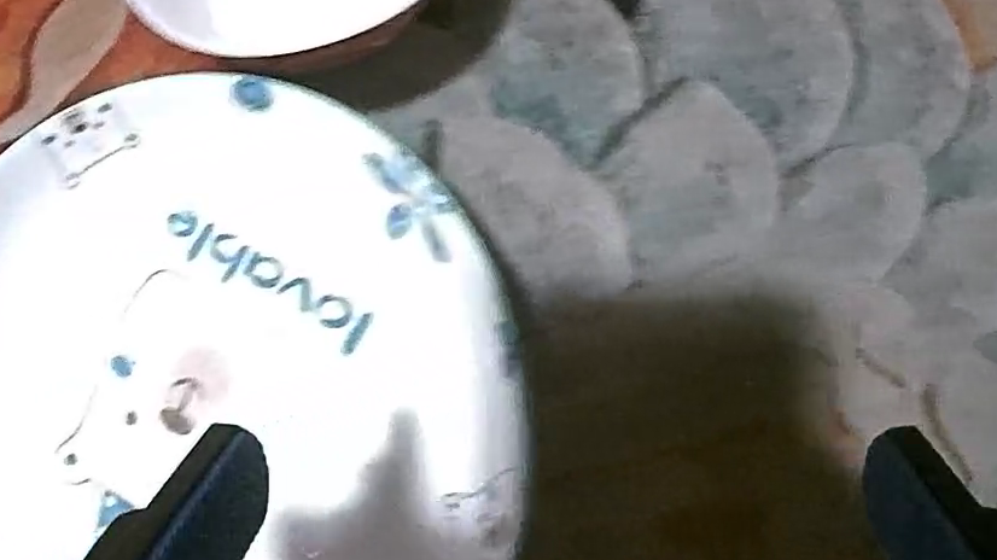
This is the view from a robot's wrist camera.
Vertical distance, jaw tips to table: 6.9 centimeters
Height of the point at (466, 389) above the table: 1.9 centimeters
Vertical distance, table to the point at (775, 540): 0.0 centimeters
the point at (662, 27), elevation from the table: 0.0 centimeters
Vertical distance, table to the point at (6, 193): 3.1 centimeters
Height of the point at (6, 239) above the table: 2.4 centimeters
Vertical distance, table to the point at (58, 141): 3.3 centimeters
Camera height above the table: 20.2 centimeters
